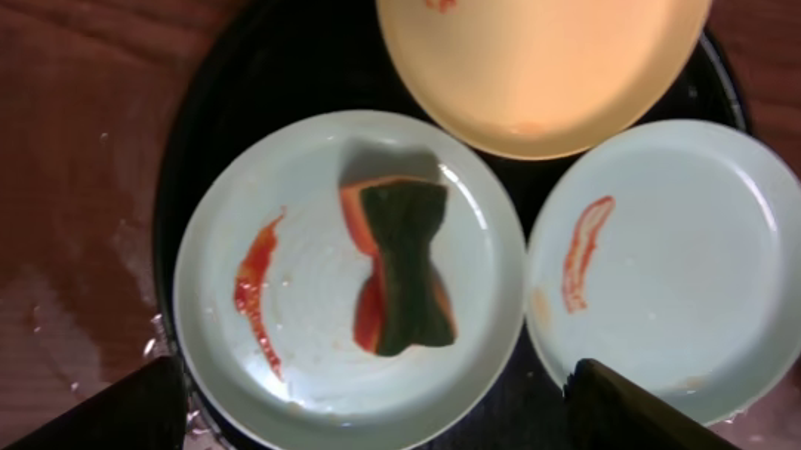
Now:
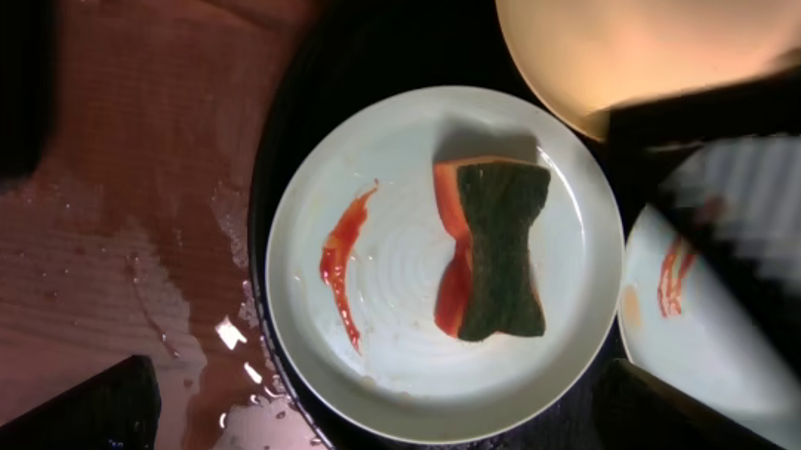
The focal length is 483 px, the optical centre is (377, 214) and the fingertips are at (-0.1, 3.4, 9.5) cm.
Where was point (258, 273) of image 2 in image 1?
[167, 310]
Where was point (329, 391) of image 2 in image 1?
[253, 422]
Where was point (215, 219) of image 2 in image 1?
[120, 259]
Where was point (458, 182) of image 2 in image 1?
[363, 204]
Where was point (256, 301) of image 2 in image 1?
[169, 339]
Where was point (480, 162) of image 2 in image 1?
[383, 182]
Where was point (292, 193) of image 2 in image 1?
[196, 226]
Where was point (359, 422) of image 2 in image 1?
out of view
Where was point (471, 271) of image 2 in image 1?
[384, 288]
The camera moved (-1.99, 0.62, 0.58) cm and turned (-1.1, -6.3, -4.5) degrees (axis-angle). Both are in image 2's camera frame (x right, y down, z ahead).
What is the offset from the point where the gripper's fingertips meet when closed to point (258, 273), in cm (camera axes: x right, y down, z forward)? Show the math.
In image 1: (167, 310)
Lens distortion: small
Corrected for the turn = (167, 310) rotated by (1.1, 6.3, 4.5) degrees = (222, 283)
Parallax in x = 222 - 258 = -36 px
Pixels from centre = 222 - 377 = -155 px
Depth = (focal length * move right - pixels from centre * move ahead) / parallax = (483 * (-1.99) - (-155) * 0.58) / (-36) = (-961.17 - (-89.9)) / (-36) = -871.27 / (-36) = 24.2 cm
Right of the camera = (x - centre x) * depth / focal length = (258 - 377) * 24.2 / 483 = -6.0 cm
Down from the camera = (y - centre y) * depth / focal length = (273 - 214) * 24.2 / 483 = 3.0 cm
From the fingertips = (right, down, depth) - fingertips = (-6.0, 3.0, 24.2) - (-0.1, 3.4, 9.5) = (-5.9, -0.4, 14.7) cm
If I closed now, would that point be between the fingertips? no
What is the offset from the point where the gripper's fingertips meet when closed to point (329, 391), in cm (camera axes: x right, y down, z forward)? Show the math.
In image 1: (253, 422)
Lens distortion: small
Corrected for the turn = (253, 422) rotated by (1.1, 6.3, 4.5) degrees = (294, 398)
Parallax in x = 294 - 329 = -35 px
Pixels from centre = 294 - 377 = -83 px
Depth = (focal length * move right - pixels from centre * move ahead) / parallax = (483 * (-1.99) - (-83) * 0.58) / (-35) = (-961.17 - (-48.14)) / (-35) = -913.03 / (-35) = 26.1 cm
Right of the camera = (x - centre x) * depth / focal length = (329 - 377) * 26.1 / 483 = -2.6 cm
Down from the camera = (y - centre y) * depth / focal length = (391 - 214) * 26.1 / 483 = 9.6 cm
From the fingertips = (right, down, depth) - fingertips = (-2.6, 9.6, 26.1) - (-0.1, 3.4, 9.5) = (-2.5, 6.2, 16.6) cm
If I closed now, would that point be between the fingertips? no
